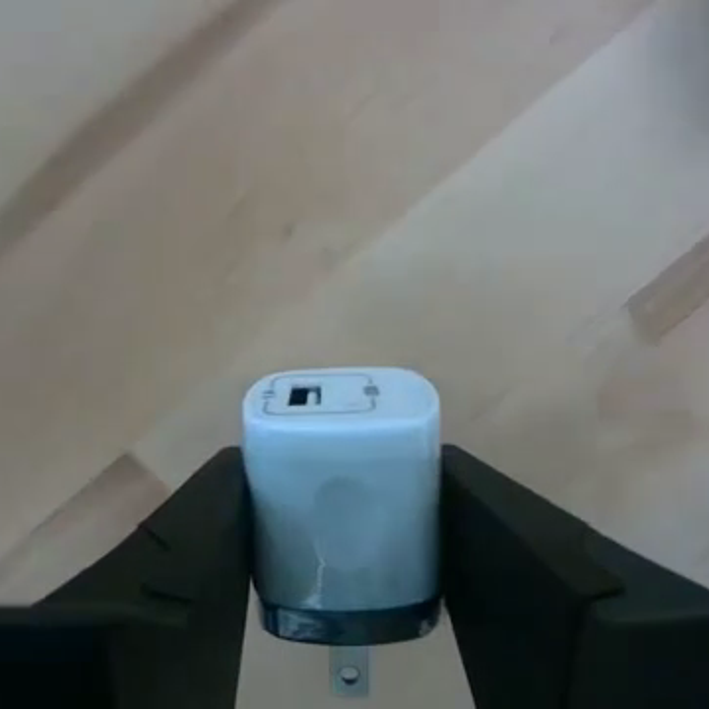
The estimated length of the small white block is 4 cm.
